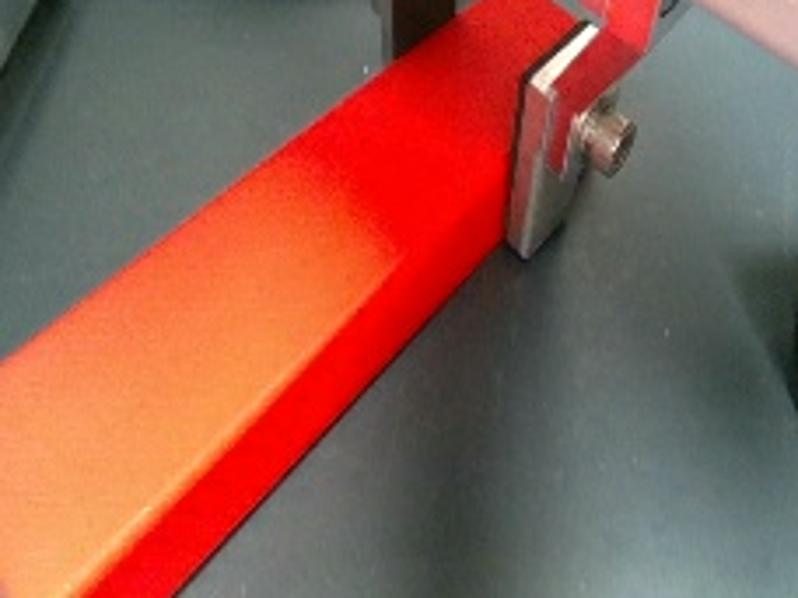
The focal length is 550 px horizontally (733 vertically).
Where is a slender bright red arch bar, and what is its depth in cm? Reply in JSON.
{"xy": [159, 410], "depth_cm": 11.1}
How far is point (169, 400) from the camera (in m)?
0.112
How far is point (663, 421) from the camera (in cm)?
11.9
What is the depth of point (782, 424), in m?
0.119
